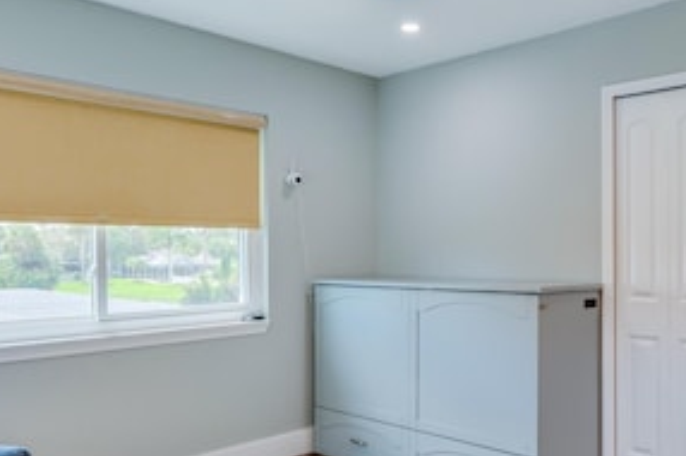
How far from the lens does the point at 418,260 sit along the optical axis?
434cm

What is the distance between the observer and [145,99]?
3.64 metres

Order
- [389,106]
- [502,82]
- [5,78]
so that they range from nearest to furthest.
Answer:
[5,78]
[502,82]
[389,106]

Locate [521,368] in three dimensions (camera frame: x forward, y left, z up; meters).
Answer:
(3.00, -0.86, -0.67)

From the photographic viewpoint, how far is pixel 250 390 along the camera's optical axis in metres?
3.95

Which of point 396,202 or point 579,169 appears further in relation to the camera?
point 396,202

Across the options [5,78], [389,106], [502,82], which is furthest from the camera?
[389,106]

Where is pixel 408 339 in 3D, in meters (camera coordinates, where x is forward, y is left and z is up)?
(3.58, -0.38, -0.62)

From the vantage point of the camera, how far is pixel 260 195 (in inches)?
161

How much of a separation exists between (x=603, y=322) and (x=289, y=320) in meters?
1.90

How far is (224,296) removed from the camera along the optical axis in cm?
405

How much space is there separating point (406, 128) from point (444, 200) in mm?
611

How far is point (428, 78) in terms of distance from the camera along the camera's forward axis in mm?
4322

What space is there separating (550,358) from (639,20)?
176cm

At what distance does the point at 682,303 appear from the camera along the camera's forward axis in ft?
9.82

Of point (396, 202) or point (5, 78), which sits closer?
point (5, 78)

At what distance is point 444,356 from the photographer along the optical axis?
337cm

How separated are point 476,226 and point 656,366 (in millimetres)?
1351

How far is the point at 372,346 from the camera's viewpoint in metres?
3.81

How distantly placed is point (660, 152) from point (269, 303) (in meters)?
2.38

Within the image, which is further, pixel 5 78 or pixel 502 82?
pixel 502 82

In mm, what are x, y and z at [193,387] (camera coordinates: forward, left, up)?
(3723, 787, -877)

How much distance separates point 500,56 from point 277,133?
1.42 meters
